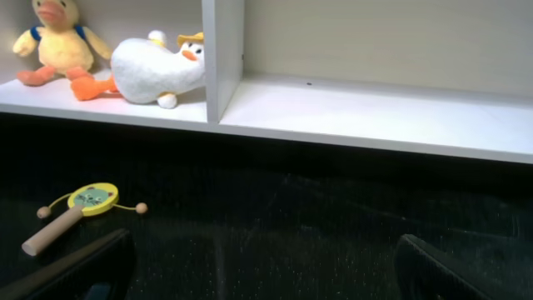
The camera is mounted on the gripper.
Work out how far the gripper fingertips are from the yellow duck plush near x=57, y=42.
0.440 m, roughly.
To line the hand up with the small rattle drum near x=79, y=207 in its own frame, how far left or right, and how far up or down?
It's 0.204 m to the left and 0.118 m down in the gripper's frame.
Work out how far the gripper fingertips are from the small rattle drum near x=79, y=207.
0.281 m, roughly.
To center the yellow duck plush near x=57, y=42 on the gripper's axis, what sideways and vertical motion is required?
To center the yellow duck plush near x=57, y=42 on the tool axis, the gripper moves 0.295 m to the left and 0.031 m up.
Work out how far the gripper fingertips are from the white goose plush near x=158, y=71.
0.283 m, roughly.
